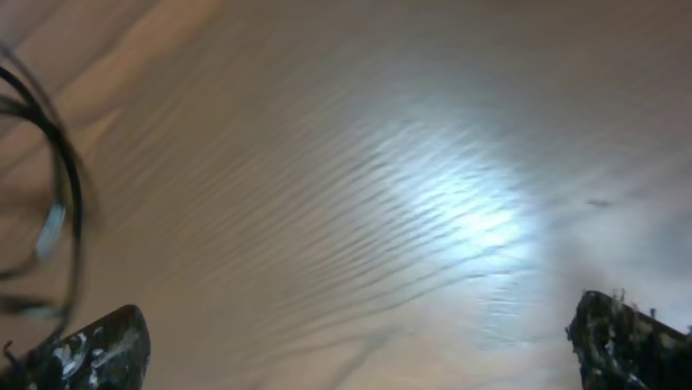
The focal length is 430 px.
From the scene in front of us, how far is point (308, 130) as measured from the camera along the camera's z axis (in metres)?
0.189

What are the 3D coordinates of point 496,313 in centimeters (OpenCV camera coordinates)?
(7.9, 6.2, 22.4)

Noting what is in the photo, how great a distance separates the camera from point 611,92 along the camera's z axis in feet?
0.518

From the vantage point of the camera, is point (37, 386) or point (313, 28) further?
point (313, 28)

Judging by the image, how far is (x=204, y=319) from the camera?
27.0 cm

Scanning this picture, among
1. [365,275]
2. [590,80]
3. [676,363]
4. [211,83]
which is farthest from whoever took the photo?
[365,275]

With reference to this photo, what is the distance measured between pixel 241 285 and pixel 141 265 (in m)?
0.063

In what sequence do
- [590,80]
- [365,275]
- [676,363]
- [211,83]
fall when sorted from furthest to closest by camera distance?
1. [365,275]
2. [211,83]
3. [590,80]
4. [676,363]

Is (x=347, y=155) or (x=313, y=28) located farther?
(x=347, y=155)

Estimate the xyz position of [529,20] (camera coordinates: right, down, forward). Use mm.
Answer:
(66, -63, 151)

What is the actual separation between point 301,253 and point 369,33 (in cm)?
11.8

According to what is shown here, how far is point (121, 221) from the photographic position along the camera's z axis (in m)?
0.239

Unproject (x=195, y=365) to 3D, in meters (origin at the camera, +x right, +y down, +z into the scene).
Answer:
(-0.105, 0.119, 0.297)

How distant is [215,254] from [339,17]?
145 millimetres

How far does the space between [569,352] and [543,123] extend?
0.135 m

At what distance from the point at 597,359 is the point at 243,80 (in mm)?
159

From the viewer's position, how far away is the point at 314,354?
0.267 metres

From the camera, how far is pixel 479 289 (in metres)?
0.218

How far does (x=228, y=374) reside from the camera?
29.5cm

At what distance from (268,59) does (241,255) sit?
0.111 metres

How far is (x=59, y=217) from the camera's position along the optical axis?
246 millimetres

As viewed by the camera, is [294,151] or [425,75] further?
[294,151]

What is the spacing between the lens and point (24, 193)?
241 millimetres
